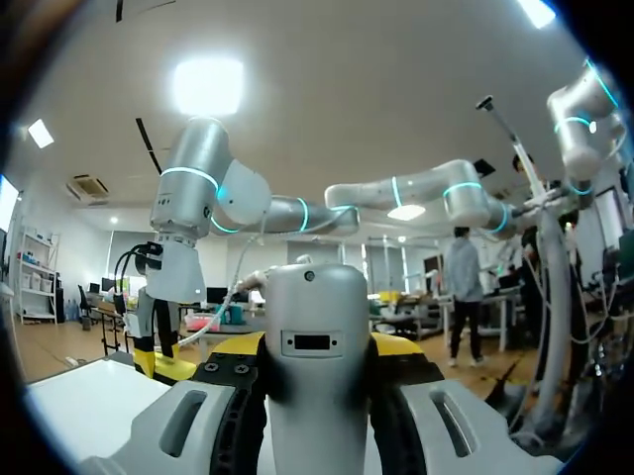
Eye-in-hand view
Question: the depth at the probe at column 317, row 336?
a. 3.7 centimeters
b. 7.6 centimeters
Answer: b.

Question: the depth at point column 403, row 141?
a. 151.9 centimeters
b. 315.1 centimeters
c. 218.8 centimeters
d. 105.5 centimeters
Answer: c.

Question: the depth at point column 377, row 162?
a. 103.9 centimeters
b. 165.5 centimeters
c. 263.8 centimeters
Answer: c.

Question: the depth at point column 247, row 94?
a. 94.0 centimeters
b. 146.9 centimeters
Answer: b.

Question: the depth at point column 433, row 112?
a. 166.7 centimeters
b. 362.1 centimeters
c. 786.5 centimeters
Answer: a.

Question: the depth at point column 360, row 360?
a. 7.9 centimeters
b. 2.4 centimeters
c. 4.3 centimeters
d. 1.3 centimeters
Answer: a.

